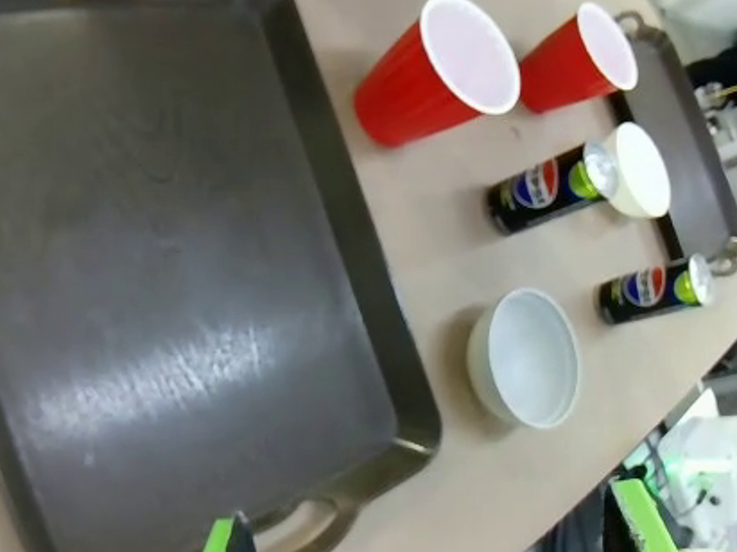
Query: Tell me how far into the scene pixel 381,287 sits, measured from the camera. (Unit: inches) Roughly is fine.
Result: Roughly 18 inches.
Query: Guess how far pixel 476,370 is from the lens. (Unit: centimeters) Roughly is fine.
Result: It's 50 centimeters away.
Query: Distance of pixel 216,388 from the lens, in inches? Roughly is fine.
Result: That's 15 inches.
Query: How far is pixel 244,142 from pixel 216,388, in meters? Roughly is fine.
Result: Around 0.17 meters.
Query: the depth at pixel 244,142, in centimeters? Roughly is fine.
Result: Approximately 44 centimeters.
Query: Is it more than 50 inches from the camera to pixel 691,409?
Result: No
